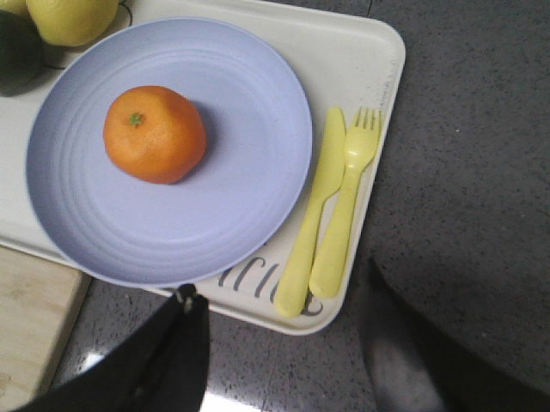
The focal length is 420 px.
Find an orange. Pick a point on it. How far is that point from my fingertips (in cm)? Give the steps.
Where the fingertips would meet: at (283, 312), depth ≈ 11.7 cm
Orange: at (153, 129), depth ≈ 28.4 cm
Forward = object depth − fingertip depth = 28.4 − 11.7 = 16.7 cm
Right of the fingertips ≈ -8.3 cm
Down from the fingertips ≈ -7.7 cm
Total distance = √(forward² + right² + down²) = √(16.7² + (-8.3)² + (-7.7)²) = 20.2 cm
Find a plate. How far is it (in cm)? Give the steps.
Pixel: (136, 233)
Edge pixels: (27, 152), (310, 152)
Size in pixels = 310 − 27 = 283 px
True size ≈ 21.6 cm
Distance = focal length × true size ÷ size in pixels = 420 × 21.6 ÷ 283 = 32.1 cm
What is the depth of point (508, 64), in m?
0.343
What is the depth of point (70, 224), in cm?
32.2
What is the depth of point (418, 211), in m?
0.318
